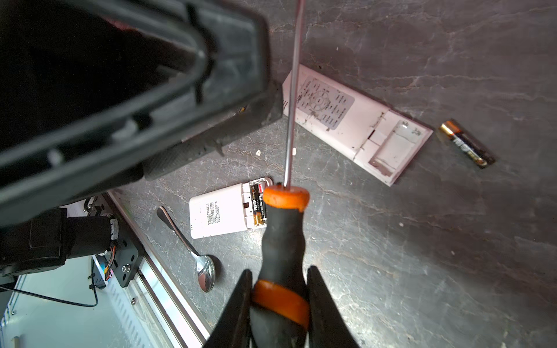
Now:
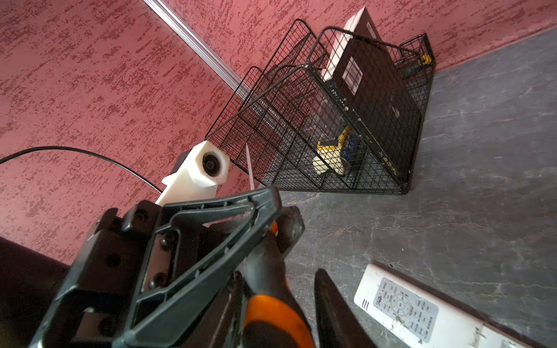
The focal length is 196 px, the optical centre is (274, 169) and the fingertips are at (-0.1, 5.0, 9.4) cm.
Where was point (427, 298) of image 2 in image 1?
[347, 92]
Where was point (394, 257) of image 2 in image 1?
[325, 57]
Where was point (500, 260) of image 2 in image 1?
[430, 53]
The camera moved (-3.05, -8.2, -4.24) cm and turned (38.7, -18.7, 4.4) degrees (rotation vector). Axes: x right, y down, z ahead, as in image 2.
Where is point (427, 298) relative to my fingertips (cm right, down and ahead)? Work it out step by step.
In image 1: (347, 92)
Lens distortion: small, but non-square pixels can throw off triangulation
Estimated depth ≈ 21.1 cm
Right of the camera ≈ 16.5 cm
Down from the camera ≈ 13.1 cm
From the fingertips = (right, down, depth) - fingertips = (16.5, 13.1, 21.1) - (-0.1, 5.0, 9.4) = (16.6, 8.1, 11.7) cm
If I closed now, would that point be between the fingertips? no
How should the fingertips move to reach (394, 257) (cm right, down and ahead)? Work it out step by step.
In image 1: (325, 57)
Lens distortion: small, but non-square pixels can throw off triangulation
Estimated depth ≈ 27.1 cm
Right of the camera ≈ 16.5 cm
Down from the camera ≈ 11.4 cm
From the fingertips = (right, down, depth) - fingertips = (16.5, 11.4, 27.1) - (-0.1, 5.0, 9.4) = (16.6, 6.4, 17.7) cm
If I closed now, would that point be between the fingertips? no
